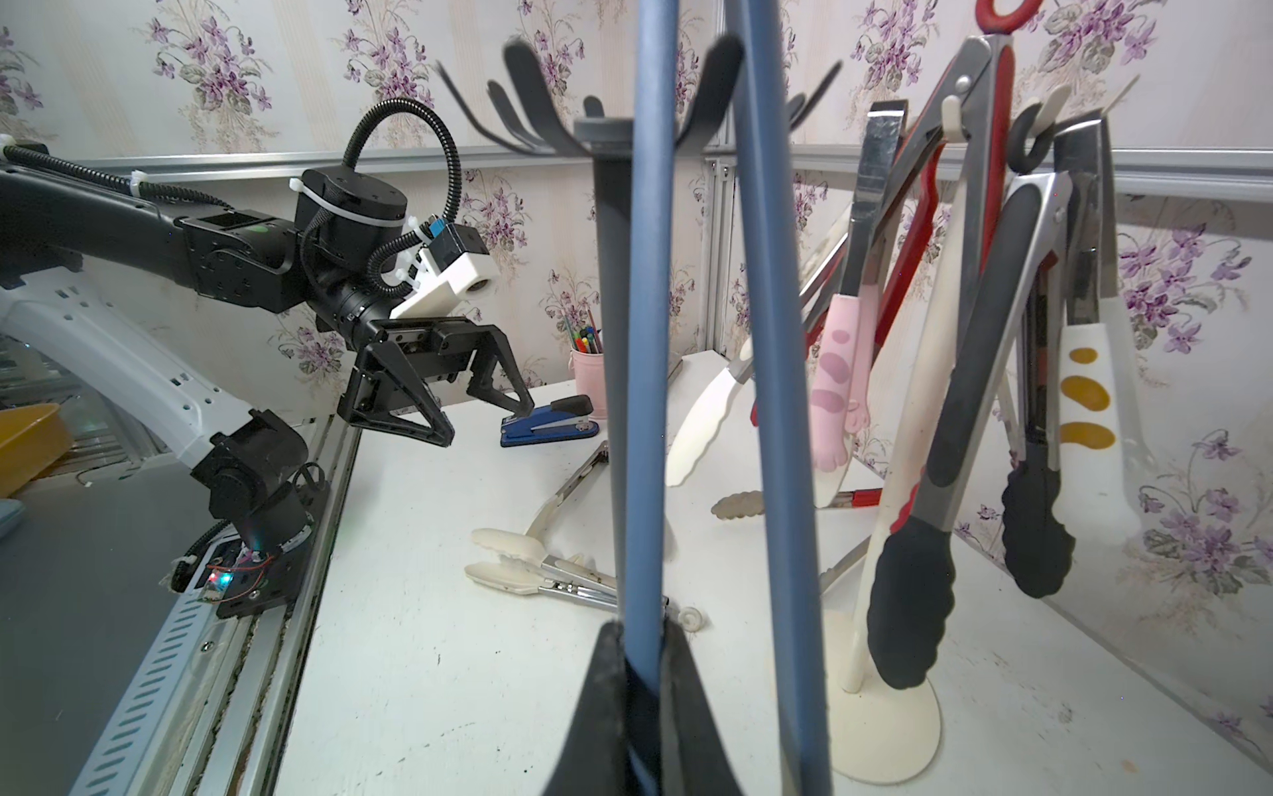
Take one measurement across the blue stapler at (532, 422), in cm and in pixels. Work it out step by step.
Actual size: about 13.5 cm
Edges: (501, 426), (586, 416)
Apparent size = sqrt((586 - 501)^2 + (426 - 416)^2) = 86 px
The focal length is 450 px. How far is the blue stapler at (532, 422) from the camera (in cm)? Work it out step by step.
Distance = focal length * actual size / apparent size = 450 * 13.5 / 86 = 70.6 cm
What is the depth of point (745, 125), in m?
0.076
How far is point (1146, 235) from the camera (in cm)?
38.9
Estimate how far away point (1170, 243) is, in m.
0.377
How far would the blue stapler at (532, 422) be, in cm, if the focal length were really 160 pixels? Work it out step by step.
Distance = focal length * actual size / apparent size = 160 * 13.5 / 86 = 25.1 cm
